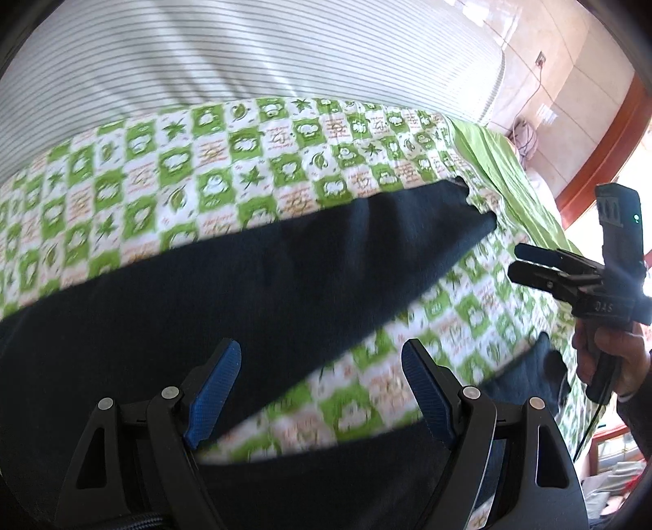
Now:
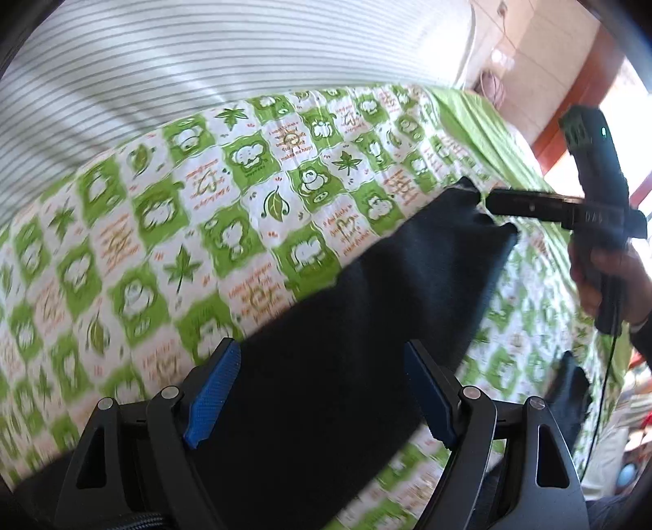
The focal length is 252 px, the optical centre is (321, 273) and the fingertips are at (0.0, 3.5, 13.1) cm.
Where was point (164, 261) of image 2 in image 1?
[241, 171]
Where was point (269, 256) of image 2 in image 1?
[310, 184]
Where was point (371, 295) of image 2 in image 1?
[370, 217]
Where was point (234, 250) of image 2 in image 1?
[288, 176]
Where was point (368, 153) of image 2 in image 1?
[387, 147]
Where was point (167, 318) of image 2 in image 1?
[233, 201]
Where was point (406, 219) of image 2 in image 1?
[405, 188]
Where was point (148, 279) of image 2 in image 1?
[227, 177]
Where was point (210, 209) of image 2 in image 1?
[278, 152]
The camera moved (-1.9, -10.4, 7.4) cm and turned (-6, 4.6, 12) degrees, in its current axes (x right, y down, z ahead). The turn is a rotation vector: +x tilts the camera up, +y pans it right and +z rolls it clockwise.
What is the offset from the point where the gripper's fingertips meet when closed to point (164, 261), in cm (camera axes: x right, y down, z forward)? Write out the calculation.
In image 1: (241, 171)
Lens distortion: too large to triangulate
Depth by eye: about 14.9 cm
Right of the camera: about -10.8 cm
Down from the camera: about -0.8 cm
Offset = (right, down, depth) - fingertips = (-10.8, -0.8, 14.9) - (0.0, 3.5, 13.1) = (-10.8, -4.3, 1.8) cm
Would closing now pinch that exact spot? no
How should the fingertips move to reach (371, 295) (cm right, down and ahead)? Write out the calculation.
In image 1: (370, 217)
Lens distortion: small
Without the rotation = (370, 217) rotated by (6, -4.6, -12) degrees = (335, 182)
Shift in y = 182 - 295 = -113 px
Pixels from centre = 182 - 273 = -91 px
Depth = (focal length * move down - pixels from centre * move ahead) / shift = (252 * (-10.4) - (-91) * 7.4) / (-113) = (-2620.8 - (-673.4)) / (-113) = -1947.4 / (-113) = 17.2 cm
Right of the camera = (x - centre x) * depth / focal length = (371 - 321) * 17.2 / 252 = 3.4 cm
Down from the camera = (y - centre y) * depth / focal length = (295 - 273) * 17.2 / 252 = 1.5 cm
Offset = (right, down, depth) - fingertips = (3.4, 1.5, 17.2) - (0.0, 3.5, 13.1) = (3.4, -2.0, 4.1) cm
Would closing now pinch that exact spot? no
